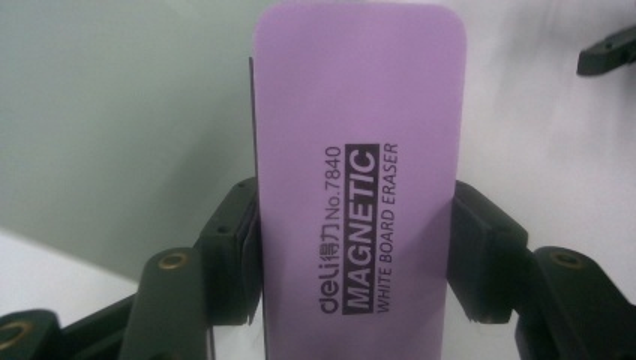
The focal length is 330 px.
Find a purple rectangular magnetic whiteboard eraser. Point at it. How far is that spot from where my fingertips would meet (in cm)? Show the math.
Where the fingertips would meet: at (347, 198), depth ~ 11.2 cm
Purple rectangular magnetic whiteboard eraser: at (359, 63), depth ~ 7.5 cm
Ahead = object depth - fingertip depth = 7.5 - 11.2 = -3.7 cm
Right of the fingertips ~ -0.1 cm
Down from the fingertips ~ -3.3 cm
Distance = sqrt(ahead**2 + right**2 + down**2) = sqrt((-3.7)**2 + (-0.1)**2 + (-3.3)**2) = 5.0 cm
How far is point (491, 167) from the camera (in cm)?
22.6
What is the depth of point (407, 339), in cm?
8.8
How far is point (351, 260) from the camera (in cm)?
8.3
